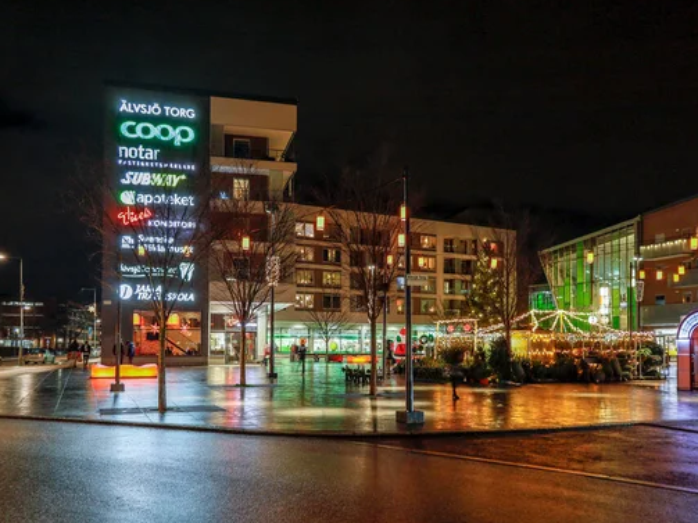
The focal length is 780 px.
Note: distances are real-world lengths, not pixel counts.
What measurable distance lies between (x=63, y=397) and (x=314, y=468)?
16.7 m

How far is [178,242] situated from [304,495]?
17878mm

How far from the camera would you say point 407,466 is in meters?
12.9

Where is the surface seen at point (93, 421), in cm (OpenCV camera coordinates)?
(-627, 392, 1928)

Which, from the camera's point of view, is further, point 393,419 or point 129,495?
point 393,419

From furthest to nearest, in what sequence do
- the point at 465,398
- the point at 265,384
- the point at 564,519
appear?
the point at 265,384 > the point at 465,398 > the point at 564,519

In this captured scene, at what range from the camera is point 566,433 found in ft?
58.1

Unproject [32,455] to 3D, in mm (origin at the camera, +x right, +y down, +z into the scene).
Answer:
(-5497, 3377, 13682)

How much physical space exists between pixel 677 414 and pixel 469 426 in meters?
7.16

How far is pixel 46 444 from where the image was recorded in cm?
1521

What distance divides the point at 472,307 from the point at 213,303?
2241cm

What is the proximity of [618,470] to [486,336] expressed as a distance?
99.2 feet

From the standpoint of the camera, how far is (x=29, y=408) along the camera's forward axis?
2251 cm

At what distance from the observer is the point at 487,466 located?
42.4 feet

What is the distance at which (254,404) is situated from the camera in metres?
23.8

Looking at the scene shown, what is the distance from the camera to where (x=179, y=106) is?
54.5m

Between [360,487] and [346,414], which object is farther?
[346,414]

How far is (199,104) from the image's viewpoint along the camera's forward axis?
5517 centimetres

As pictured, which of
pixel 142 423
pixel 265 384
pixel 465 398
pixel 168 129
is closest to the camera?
pixel 142 423

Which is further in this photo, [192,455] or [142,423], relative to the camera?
[142,423]

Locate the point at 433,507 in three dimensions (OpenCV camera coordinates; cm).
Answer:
(105, 304, 960)

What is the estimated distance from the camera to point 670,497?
10.6m

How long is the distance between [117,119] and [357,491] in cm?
4692
